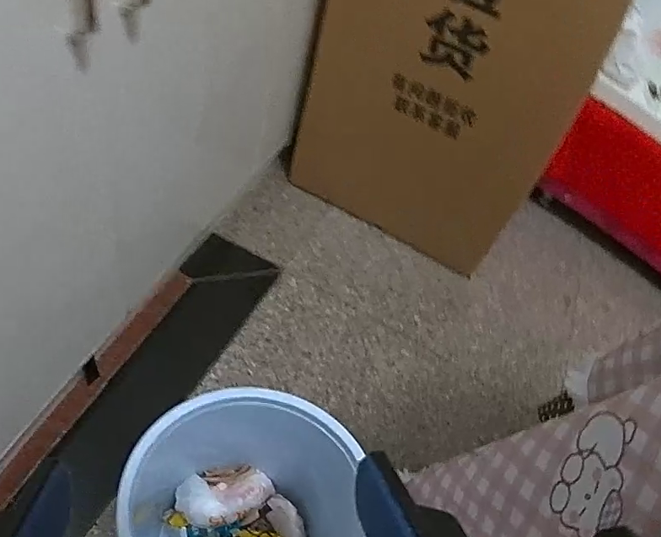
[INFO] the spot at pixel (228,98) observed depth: 697 mm
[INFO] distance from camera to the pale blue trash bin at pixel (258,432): 547 mm
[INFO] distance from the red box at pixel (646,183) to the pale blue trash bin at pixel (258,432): 1091 mm
